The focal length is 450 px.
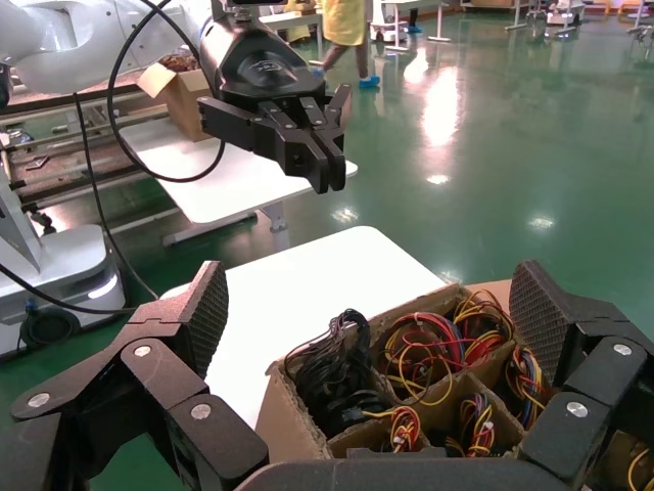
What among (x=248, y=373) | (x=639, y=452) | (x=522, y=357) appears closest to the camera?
(x=639, y=452)

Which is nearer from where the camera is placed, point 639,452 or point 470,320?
point 639,452

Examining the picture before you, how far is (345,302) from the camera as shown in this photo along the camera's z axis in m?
0.927

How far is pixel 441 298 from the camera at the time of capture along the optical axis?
0.541 metres

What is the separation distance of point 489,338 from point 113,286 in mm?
1583

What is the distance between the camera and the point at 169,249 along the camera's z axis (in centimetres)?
223.4

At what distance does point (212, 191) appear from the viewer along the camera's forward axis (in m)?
1.404

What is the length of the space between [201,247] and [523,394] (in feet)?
6.541

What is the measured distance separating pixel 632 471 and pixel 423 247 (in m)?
1.795

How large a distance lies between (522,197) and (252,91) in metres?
2.403

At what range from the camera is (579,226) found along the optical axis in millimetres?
2168

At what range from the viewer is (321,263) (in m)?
1.060

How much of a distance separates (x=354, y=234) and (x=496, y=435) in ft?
2.537

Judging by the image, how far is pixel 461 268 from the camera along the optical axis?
1.986 m

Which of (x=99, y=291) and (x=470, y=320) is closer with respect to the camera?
(x=470, y=320)

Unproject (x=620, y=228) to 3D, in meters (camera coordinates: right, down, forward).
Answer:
(1.436, -0.082, 2.129)

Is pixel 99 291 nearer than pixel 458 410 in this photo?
No

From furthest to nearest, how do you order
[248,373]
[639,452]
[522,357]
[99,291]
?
[99,291] → [248,373] → [522,357] → [639,452]

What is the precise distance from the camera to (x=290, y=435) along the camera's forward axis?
0.415 m

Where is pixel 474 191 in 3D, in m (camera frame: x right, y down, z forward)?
(0.854, -0.310, 2.558)

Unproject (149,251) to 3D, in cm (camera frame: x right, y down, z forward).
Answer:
(-87.8, 2.8, 222.5)

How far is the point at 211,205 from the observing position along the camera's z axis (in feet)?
4.308

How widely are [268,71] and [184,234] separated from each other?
2.047 meters
